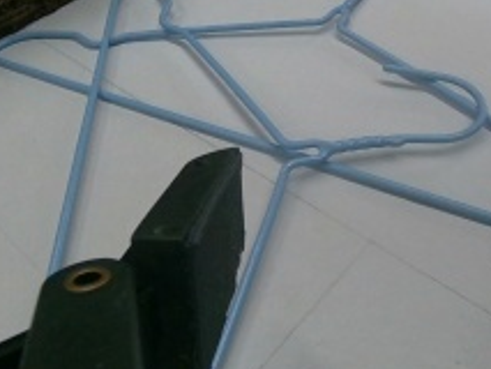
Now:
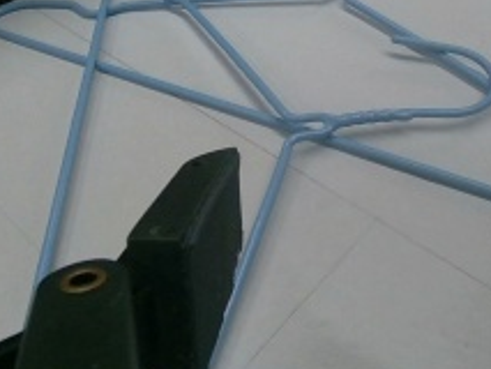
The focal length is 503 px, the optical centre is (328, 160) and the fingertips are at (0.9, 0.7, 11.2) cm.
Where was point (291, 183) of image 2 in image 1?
[288, 207]
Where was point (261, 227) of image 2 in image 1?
[260, 250]
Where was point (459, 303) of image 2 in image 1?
[451, 322]
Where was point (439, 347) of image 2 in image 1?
[431, 364]
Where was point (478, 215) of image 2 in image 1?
[469, 237]
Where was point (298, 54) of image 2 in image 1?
[294, 82]
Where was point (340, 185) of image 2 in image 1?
[335, 209]
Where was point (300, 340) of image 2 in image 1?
[298, 359]
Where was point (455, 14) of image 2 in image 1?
[444, 44]
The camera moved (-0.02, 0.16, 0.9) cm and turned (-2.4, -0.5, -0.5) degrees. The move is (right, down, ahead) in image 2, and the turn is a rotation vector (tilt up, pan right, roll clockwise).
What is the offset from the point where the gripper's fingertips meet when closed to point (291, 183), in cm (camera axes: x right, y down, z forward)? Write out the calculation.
Match in image 1: (288, 207)
Lens distortion: small
Without the rotation = (288, 207) rotated by (2.4, 0.5, 0.5) degrees = (292, 185)
Parallax in y = 185 - 183 = 2 px, too small to triangulate
Depth by eye: about 21.1 cm
Right of the camera = (x - centre x) * depth / focal length = (291 - 328) * 21.1 / 503 = -1.6 cm
Down from the camera = (y - centre y) * depth / focal length = (183 - 160) * 21.1 / 503 = 1.0 cm
Offset = (right, down, depth) - fingertips = (-1.6, 1.0, 21.1) - (0.9, 0.7, 11.2) = (-2.5, 0.3, 9.9) cm
Would closing now pinch that exact spot? no
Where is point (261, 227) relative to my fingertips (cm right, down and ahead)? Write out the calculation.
Match in image 1: (260, 250)
Lens distortion: small
Without the rotation = (260, 250) rotated by (2.4, 0.5, 0.5) degrees = (264, 228)
Parallax in x = 264 - 261 = 3 px, too small to triangulate
Depth by eye: about 19.5 cm
Right of the camera = (x - centre x) * depth / focal length = (261 - 328) * 19.5 / 503 = -2.6 cm
Down from the camera = (y - centre y) * depth / focal length = (227 - 160) * 19.5 / 503 = 2.6 cm
Offset = (right, down, depth) - fingertips = (-2.6, 2.6, 19.5) - (0.9, 0.7, 11.2) = (-3.5, 1.9, 8.3) cm
Would closing now pinch that exact spot? no
